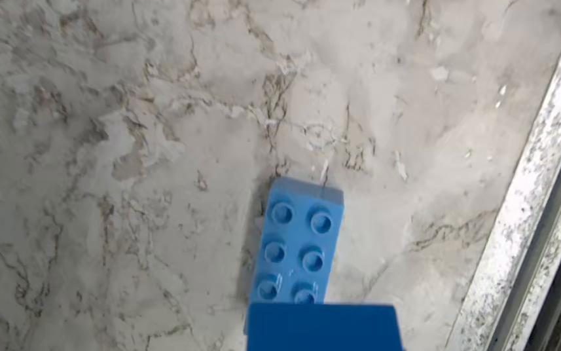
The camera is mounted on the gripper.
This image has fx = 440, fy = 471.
> If you stretched a string from the dark blue square brick @ 323,338 straight to the light blue long brick @ 298,245, how long would it be?
(a) 4.3 centimetres
(b) 10.2 centimetres
(c) 6.6 centimetres
b
> how far is it pixel 39,152 to pixel 235,244
(a) 84.8 centimetres
(b) 20.4 centimetres
(c) 41.5 centimetres
(d) 10.0 centimetres
d
> Tell me the distance between the camera and pixel 39,152.
(a) 21.5 centimetres
(b) 14.1 centimetres
(c) 33.0 centimetres
a
> what is distance between pixel 428,48 and pixel 212,310
(a) 33.8 centimetres
(b) 15.4 centimetres
b
> What's the distance from my viewpoint to the dark blue square brick @ 323,338?
(a) 8.6 centimetres
(b) 27.1 centimetres
(c) 15.3 centimetres
a
